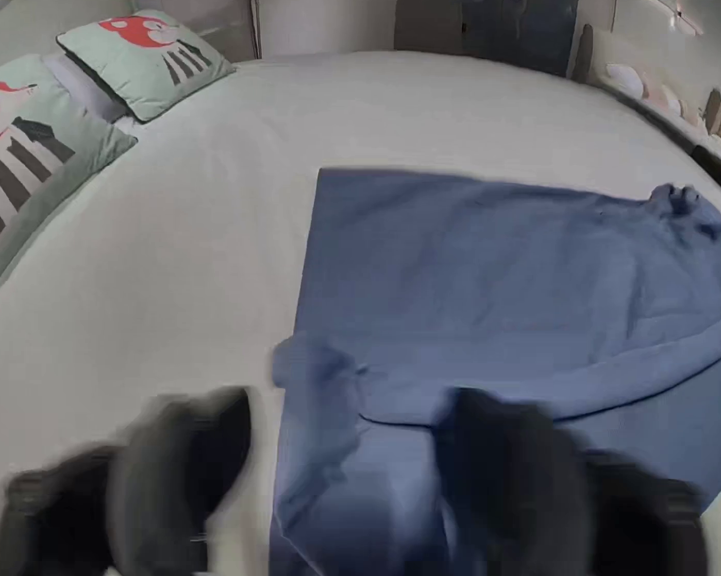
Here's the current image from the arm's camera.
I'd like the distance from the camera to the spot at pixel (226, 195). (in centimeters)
It's 25.0 cm away.
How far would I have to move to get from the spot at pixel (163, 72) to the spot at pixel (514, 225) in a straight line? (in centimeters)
I'd say 78.3 cm.
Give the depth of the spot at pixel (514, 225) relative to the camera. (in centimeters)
21.3 cm, roughly.
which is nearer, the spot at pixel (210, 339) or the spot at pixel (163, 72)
It's the spot at pixel (210, 339).
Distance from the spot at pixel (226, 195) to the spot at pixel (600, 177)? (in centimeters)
Roughly 44.5 cm.
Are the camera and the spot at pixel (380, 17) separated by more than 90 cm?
yes
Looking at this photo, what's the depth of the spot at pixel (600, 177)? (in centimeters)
That's 27.8 cm.
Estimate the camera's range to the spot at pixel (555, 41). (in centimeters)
Its depth is about 155.5 cm.
